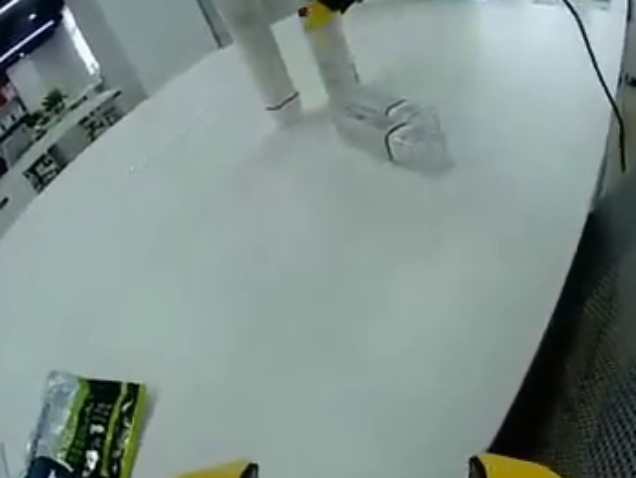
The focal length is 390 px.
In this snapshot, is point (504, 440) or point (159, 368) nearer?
point (504, 440)

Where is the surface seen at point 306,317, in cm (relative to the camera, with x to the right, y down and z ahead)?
(-0.8, 4.7, 23.3)

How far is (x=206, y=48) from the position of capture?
279.5 centimetres

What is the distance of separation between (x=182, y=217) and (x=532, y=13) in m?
0.700

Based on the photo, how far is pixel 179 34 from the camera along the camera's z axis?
254.5 cm

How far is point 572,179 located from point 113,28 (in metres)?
2.853

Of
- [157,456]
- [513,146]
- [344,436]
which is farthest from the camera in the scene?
[513,146]

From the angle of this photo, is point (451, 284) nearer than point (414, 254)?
Yes

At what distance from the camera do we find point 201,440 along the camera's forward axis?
7.67 inches

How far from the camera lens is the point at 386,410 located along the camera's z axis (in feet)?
0.563

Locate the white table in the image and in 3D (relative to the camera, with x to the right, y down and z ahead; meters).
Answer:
[304, 300], at (-0.009, 0.039, 0.243)

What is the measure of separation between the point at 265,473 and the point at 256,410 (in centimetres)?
3.7

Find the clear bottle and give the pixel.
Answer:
[397, 127]

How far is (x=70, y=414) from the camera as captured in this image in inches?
9.60

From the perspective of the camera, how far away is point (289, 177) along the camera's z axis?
36.1 centimetres

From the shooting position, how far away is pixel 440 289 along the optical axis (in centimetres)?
21.1

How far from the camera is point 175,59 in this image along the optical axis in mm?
2590

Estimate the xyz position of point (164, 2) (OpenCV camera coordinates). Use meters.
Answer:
(-1.168, -1.772, 2.337)

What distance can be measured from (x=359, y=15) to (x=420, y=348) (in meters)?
0.938
